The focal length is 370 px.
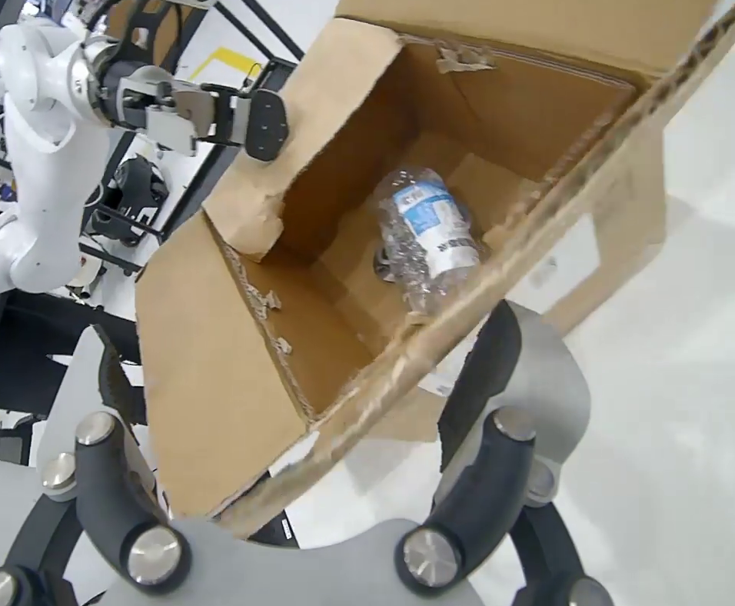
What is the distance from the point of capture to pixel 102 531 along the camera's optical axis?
0.190ft

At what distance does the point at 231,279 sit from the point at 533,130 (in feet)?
0.830

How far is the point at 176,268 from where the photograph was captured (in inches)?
13.93

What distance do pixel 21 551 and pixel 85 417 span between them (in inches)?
1.02

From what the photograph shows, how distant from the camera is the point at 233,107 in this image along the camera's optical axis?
0.318 metres

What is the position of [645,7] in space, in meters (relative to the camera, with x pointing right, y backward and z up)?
(0.122, -0.163, 0.128)

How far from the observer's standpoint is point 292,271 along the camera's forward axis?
0.436 meters

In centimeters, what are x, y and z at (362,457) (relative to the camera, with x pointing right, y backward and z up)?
(-0.7, -38.9, -15.8)

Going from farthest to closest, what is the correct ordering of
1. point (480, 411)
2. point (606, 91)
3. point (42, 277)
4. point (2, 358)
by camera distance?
point (2, 358) > point (42, 277) > point (606, 91) > point (480, 411)

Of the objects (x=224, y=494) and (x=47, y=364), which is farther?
(x=47, y=364)

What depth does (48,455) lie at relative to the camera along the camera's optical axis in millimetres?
73

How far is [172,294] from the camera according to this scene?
34.0 centimetres

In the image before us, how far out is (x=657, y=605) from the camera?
240 millimetres

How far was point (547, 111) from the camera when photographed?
0.234m

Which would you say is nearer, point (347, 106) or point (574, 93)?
point (574, 93)

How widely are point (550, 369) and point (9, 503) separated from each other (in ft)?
1.870

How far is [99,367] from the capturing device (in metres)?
0.087

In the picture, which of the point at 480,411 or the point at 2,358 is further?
the point at 2,358

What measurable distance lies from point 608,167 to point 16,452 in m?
1.335

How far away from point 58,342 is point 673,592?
1.024 metres

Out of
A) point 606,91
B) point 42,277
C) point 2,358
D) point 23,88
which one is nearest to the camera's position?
point 606,91

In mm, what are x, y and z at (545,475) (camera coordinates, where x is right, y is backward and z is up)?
(37, -87, -37)

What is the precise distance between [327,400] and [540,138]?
0.761ft
